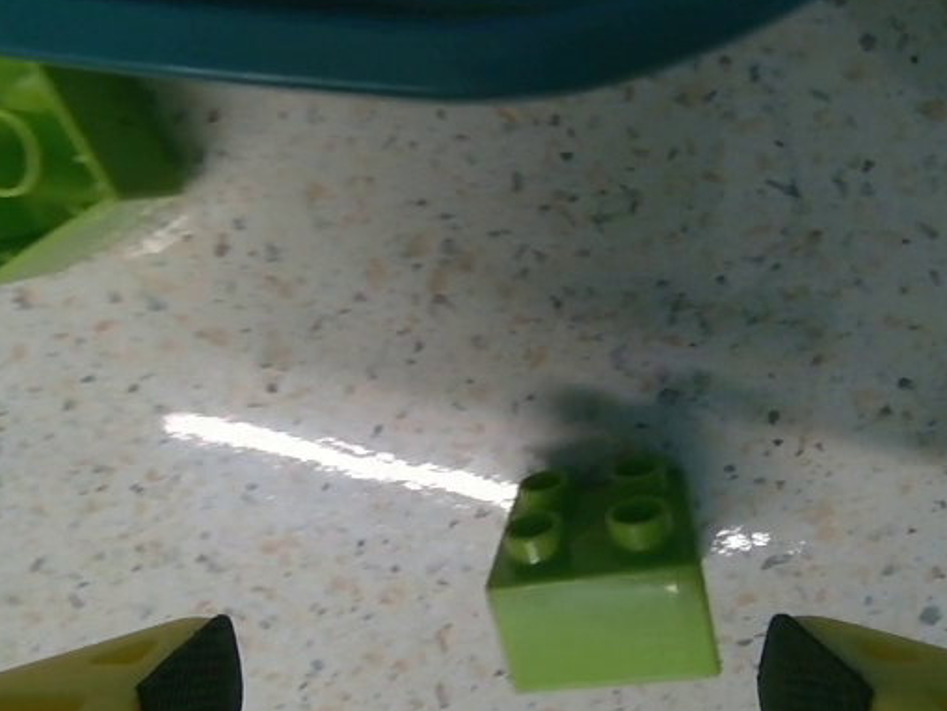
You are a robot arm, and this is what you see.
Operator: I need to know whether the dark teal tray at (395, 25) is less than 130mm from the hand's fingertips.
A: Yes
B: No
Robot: A
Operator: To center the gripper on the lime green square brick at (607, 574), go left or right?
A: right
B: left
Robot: A
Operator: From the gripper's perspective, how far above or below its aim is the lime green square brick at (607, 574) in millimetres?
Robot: 2mm up
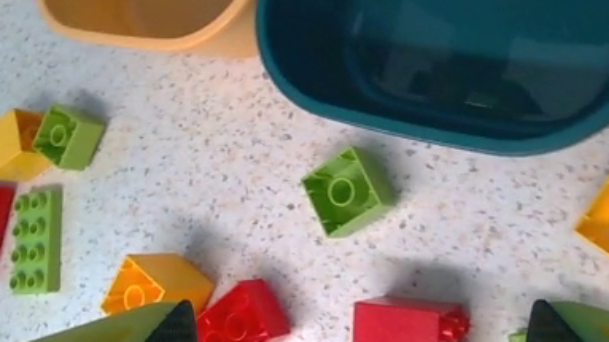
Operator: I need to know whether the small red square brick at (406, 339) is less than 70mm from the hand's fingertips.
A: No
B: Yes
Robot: A
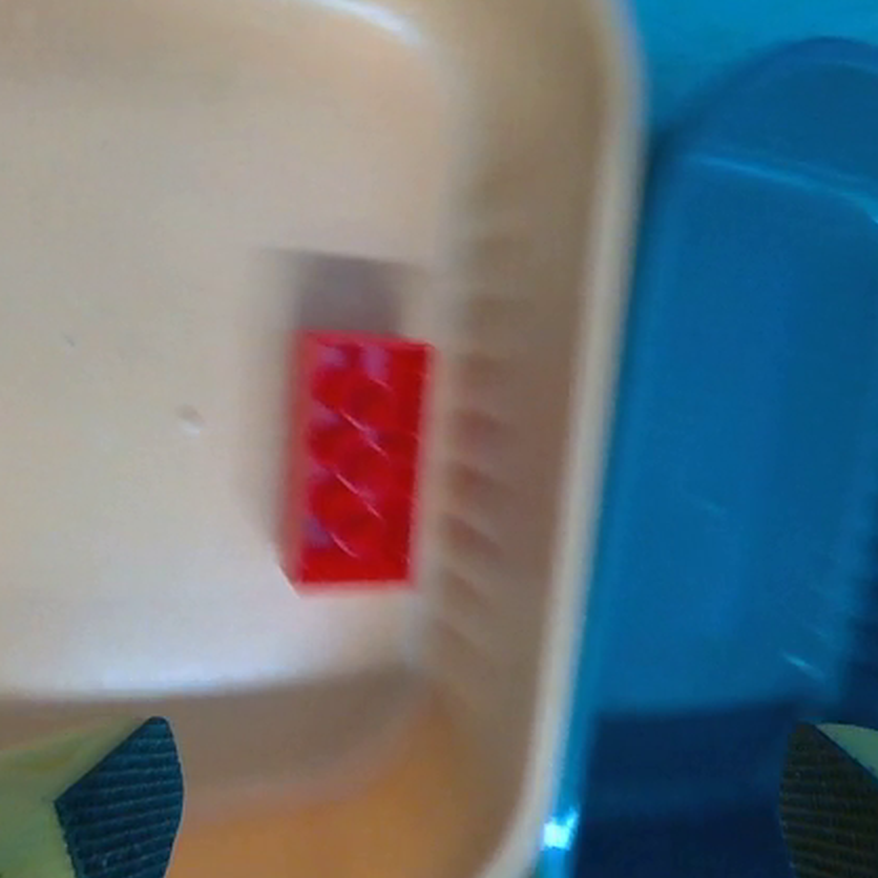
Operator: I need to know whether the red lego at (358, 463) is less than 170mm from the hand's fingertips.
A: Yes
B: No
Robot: A
